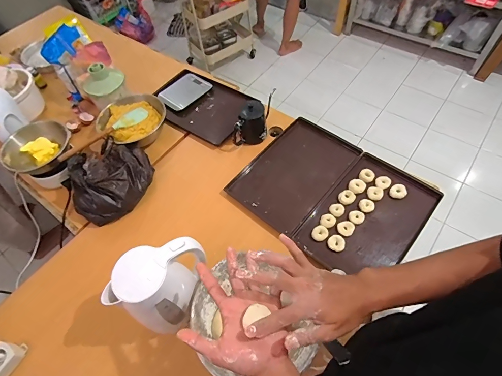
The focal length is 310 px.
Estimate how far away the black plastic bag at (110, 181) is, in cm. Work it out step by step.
Edge pixels: (72, 200), (149, 158)
True size ≈ 24.7 cm
Size in pixels = √((149 - 72)² + (200 - 158)²) = 88 px
Depth = focal length × true size / size in pixels = 310 × 24.7 / 88 = 87.0 cm
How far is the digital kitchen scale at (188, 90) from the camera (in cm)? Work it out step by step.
Edge pixels: (166, 105), (203, 79)
True size ≈ 16.7 cm
Size in pixels = √((203 - 166)² + (105 - 79)²) = 45 px
Depth = focal length × true size / size in pixels = 310 × 16.7 / 45 = 115.0 cm
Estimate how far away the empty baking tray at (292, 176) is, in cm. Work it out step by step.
Edge pixels: (327, 131), (255, 215)
True size ≈ 33.2 cm
Size in pixels = √((327 - 255)² + (215 - 131)²) = 111 px
Depth = focal length × true size / size in pixels = 310 × 33.2 / 111 = 92.7 cm
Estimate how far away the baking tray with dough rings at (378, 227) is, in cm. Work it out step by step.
Edge pixels: (393, 166), (326, 268)
True size ≈ 33.1 cm
Size in pixels = √((393 - 326)² + (268 - 166)²) = 122 px
Depth = focal length × true size / size in pixels = 310 × 33.1 / 122 = 84.1 cm
